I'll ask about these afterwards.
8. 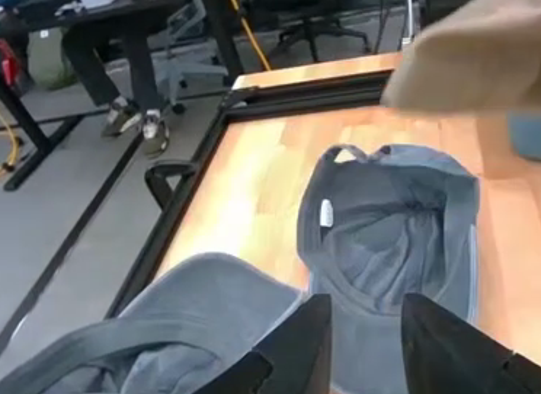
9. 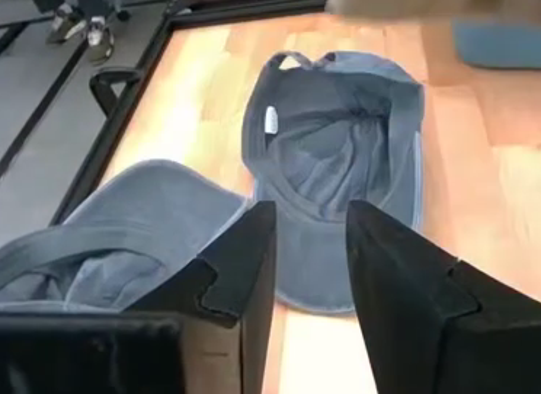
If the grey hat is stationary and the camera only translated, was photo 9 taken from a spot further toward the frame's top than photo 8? no
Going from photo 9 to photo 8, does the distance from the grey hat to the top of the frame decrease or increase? increase
